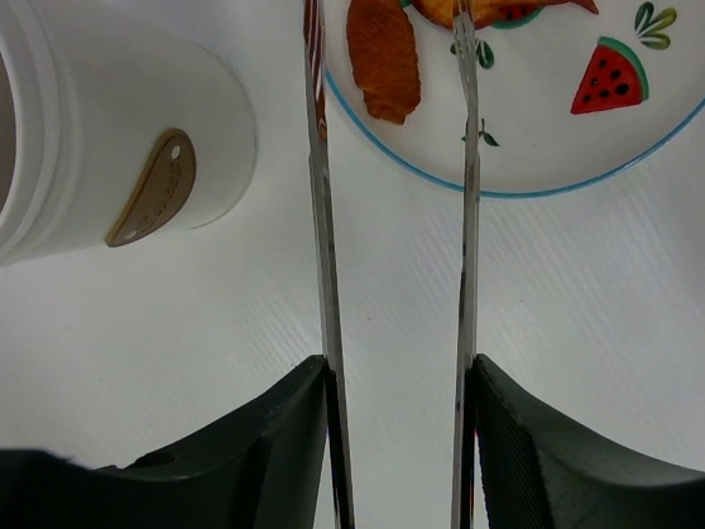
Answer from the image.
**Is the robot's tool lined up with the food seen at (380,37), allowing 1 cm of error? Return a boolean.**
false

